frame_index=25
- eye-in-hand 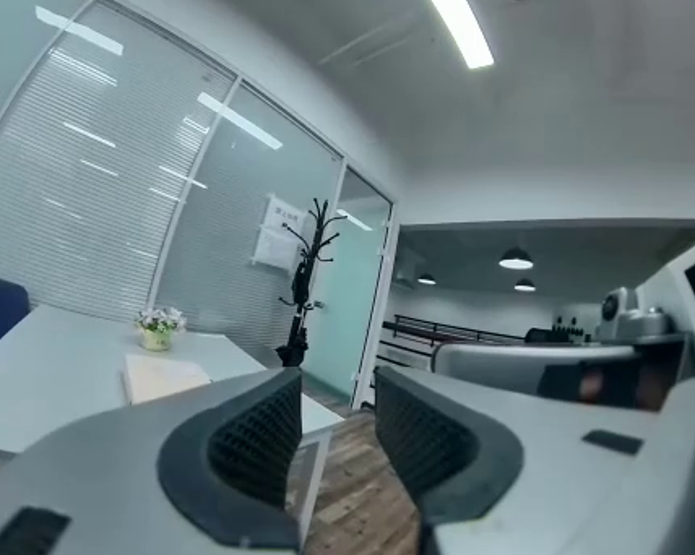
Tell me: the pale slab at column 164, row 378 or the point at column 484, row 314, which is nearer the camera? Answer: Going with the pale slab at column 164, row 378.
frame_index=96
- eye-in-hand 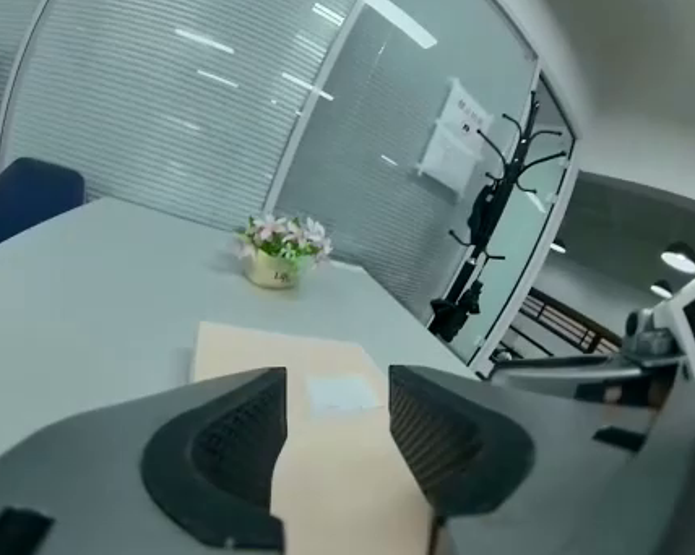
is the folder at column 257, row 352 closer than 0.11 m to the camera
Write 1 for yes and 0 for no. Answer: 0
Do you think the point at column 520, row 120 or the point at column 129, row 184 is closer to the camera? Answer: The point at column 129, row 184 is the nearer one.
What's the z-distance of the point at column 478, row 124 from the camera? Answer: The depth is 0.96 m.
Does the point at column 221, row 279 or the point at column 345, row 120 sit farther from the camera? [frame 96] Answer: The more distant is the point at column 345, row 120.
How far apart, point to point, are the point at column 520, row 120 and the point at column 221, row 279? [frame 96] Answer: ~1.63 m
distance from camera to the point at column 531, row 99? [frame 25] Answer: About 1.79 m.
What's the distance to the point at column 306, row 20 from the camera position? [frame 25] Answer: Somewhere near 1.46 m.
